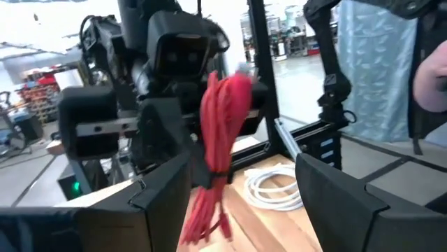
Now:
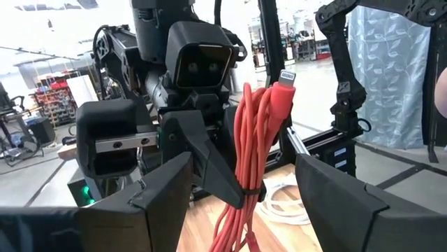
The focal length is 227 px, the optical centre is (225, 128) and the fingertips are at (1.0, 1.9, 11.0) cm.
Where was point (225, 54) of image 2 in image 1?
[203, 44]
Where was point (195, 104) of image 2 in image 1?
[175, 92]
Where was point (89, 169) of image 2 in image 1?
[70, 151]
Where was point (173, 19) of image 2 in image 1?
[155, 9]
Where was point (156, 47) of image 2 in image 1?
[141, 36]
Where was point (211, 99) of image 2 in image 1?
[190, 88]
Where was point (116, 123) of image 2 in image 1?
[96, 108]
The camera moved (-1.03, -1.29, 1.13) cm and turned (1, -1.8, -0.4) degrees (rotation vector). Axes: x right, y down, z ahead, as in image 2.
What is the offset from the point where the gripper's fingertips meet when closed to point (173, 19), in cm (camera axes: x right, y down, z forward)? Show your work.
Same point in image 1: (155, 9)
Lens distortion: small
Corrected for the turn = (155, 9) rotated by (-1, 1.8, 0.4) degrees = (164, 15)
Shift in x = 164 - 173 = -9 px, too small to triangulate
Estimated depth ≈ 21.8 cm
Right of the camera = (x - centre x) × depth / focal length = (173 - 225) × 21.8 / 227 = -5.0 cm
Down from the camera = (y - centre y) × depth / focal length = (19 - 128) × 21.8 / 227 = -10.5 cm
From the fingertips = (right, down, depth) - fingertips = (-5.0, -10.5, 21.8) - (1.0, 1.9, 11.0) = (-6.0, -12.4, 10.8) cm
Would the fingertips close on that exact spot? no
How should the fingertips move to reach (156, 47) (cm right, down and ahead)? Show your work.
Same point in image 1: (141, 36)
Lens distortion: small
Corrected for the turn = (141, 36) rotated by (-1, 1.8, 0.4) degrees = (150, 41)
Shift in x = 150 - 156 = -6 px, too small to triangulate
Estimated depth ≈ 22.2 cm
Right of the camera = (x - centre x) × depth / focal length = (156 - 225) × 22.2 / 227 = -6.7 cm
Down from the camera = (y - centre y) × depth / focal length = (47 - 128) × 22.2 / 227 = -7.9 cm
From the fingertips = (right, down, depth) - fingertips = (-6.7, -7.9, 22.2) - (1.0, 1.9, 11.0) = (-7.7, -9.8, 11.2) cm
Would the fingertips close on that exact spot? no
